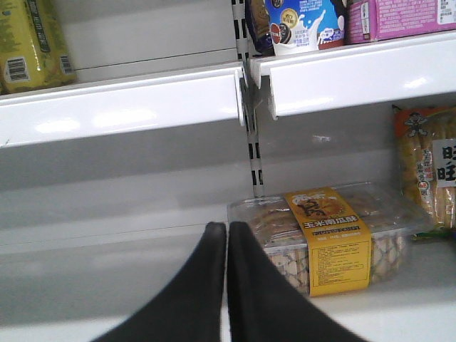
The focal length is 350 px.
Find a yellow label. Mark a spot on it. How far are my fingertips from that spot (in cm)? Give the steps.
Where the fingertips would meet: at (228, 246), depth ≈ 12.0 cm
Yellow label: at (320, 235), depth ≈ 43.3 cm
Forward = object depth - fingertip depth = 43.3 - 12.0 = 31.3 cm
Right of the fingertips ≈ 11.3 cm
Down from the fingertips ≈ 6.4 cm
Straight-line distance = sqrt(forward^2 + right^2 + down^2) = sqrt(31.3^2 + 11.3^2 + 6.4^2) = 33.9 cm
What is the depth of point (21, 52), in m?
0.456
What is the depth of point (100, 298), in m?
0.532
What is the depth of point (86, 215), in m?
0.670
